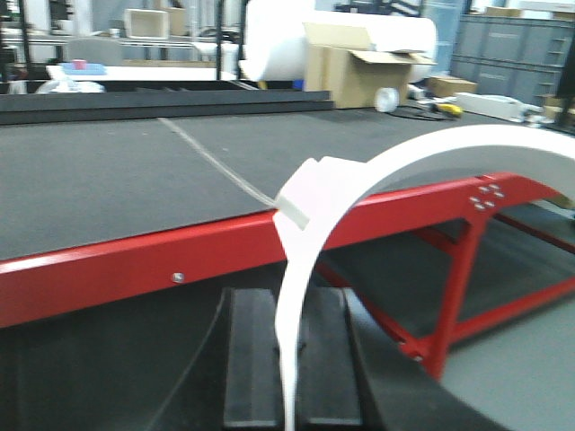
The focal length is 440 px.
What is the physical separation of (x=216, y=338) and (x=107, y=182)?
99.3 centimetres

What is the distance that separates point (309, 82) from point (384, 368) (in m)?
2.035

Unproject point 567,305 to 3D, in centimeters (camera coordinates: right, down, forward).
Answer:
(109.5, 39.8, 173.3)

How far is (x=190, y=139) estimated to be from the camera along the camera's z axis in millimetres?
1363

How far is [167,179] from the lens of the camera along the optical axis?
3.446ft

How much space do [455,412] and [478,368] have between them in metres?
1.513

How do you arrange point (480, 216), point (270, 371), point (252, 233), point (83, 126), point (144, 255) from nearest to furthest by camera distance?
point (270, 371) < point (144, 255) < point (252, 233) < point (480, 216) < point (83, 126)

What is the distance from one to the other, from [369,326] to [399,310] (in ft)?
4.510

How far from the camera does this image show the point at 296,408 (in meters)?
0.074

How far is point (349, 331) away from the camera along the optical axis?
96 millimetres

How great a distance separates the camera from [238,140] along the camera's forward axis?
1387mm

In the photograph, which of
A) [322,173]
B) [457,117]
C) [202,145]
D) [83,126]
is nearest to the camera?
[322,173]

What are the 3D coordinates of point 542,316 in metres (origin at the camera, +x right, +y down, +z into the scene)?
(0.966, 0.427, 1.680)

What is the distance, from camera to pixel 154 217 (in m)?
0.854

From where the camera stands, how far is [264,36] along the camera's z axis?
213.6cm

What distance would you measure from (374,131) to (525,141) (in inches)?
57.89

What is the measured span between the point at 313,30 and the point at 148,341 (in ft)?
4.905

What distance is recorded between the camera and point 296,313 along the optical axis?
107 millimetres

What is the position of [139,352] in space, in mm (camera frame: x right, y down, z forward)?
(-348, 359, 1077)

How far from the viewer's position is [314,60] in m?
1.974

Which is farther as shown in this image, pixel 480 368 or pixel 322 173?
pixel 480 368

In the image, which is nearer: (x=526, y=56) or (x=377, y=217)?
(x=377, y=217)

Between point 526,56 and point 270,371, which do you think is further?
point 526,56
